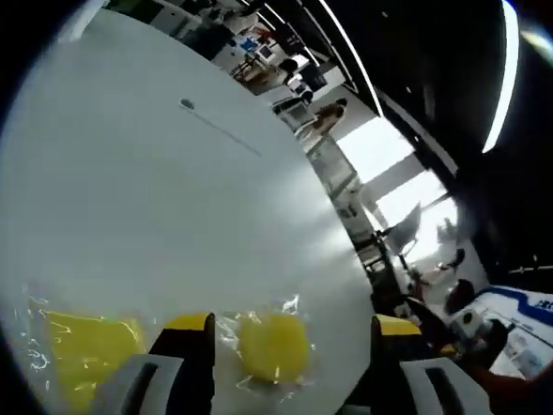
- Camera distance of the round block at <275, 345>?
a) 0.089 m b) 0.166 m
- b)
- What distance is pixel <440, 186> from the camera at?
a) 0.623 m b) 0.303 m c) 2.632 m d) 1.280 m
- c)
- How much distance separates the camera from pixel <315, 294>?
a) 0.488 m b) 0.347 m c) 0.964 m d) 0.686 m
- b)
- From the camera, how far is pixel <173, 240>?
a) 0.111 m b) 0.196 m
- b)
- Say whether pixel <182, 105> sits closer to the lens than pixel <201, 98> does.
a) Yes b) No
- a)
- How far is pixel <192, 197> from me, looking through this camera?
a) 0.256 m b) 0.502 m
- a)
